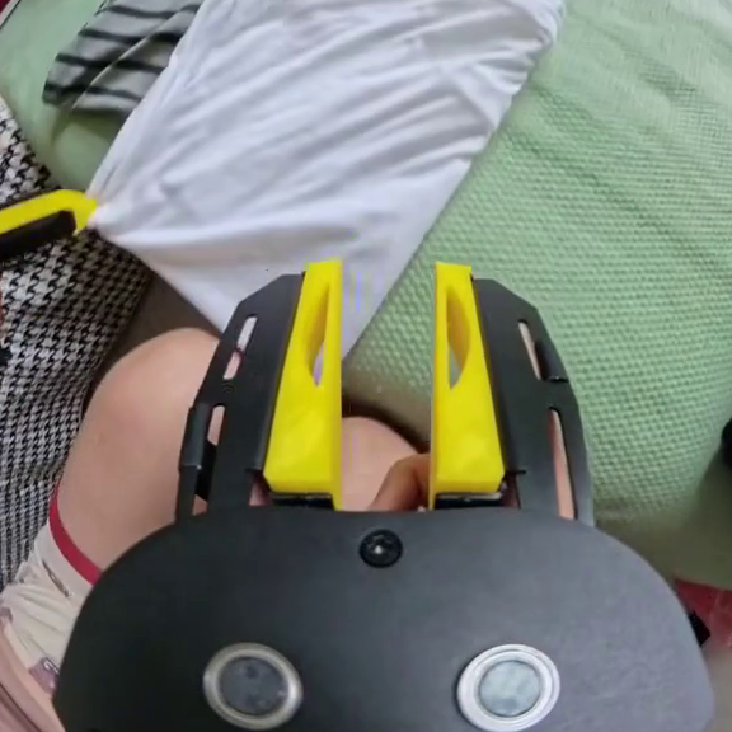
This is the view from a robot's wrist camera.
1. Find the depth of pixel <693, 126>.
Roughly 16.0 centimetres from the viewpoint.
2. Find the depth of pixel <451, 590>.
Roughly 4.8 centimetres from the viewpoint.
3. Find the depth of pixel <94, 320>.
Roughly 61.5 centimetres from the viewpoint.
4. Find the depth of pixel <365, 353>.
Roughly 23.1 centimetres from the viewpoint.
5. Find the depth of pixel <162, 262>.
Roughly 26.3 centimetres from the viewpoint.
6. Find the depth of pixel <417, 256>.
Roughly 21.0 centimetres from the viewpoint.
